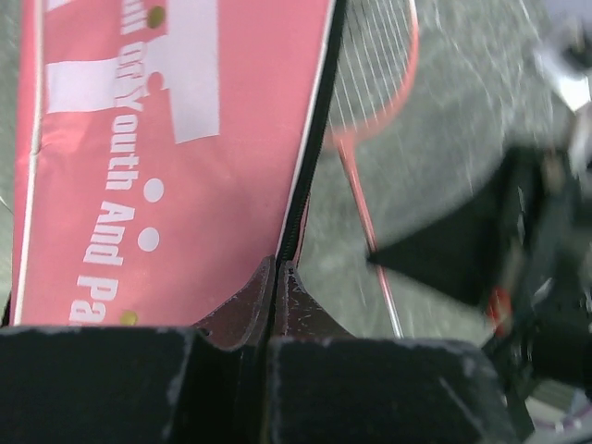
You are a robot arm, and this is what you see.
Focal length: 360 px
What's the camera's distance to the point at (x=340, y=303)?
About 31.9 cm
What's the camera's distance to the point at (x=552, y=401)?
About 42.3 cm
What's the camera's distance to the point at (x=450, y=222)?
About 21.2 cm
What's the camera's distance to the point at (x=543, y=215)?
About 17.2 cm
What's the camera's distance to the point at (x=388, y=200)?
About 34.2 cm
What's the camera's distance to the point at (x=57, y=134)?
About 17.4 cm
